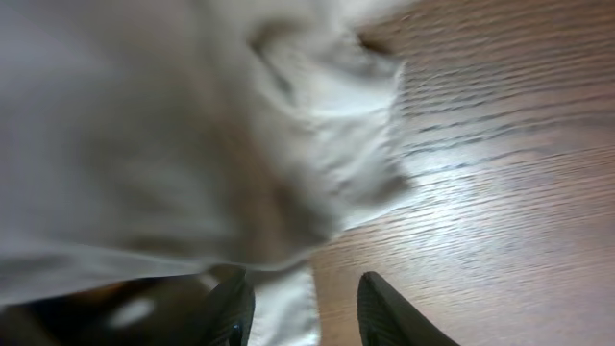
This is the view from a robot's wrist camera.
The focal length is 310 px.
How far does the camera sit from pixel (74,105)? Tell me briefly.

From the viewpoint of this photo, pixel (74,105) is 10.3 centimeters away.

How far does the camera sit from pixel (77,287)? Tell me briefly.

From the viewpoint of this photo, pixel (77,287) is 13.4 centimeters away.

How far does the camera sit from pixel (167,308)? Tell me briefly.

From the viewpoint of this photo, pixel (167,308) is 14.5 centimeters away.

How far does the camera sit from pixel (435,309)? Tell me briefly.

From the viewpoint of this photo, pixel (435,309) is 16.7 centimeters away.

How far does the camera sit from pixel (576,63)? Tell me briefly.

From the viewpoint of this photo, pixel (576,63) is 11.5 centimeters away.

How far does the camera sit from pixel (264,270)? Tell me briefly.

From the viewpoint of this photo, pixel (264,270) is 14.2 centimeters away.

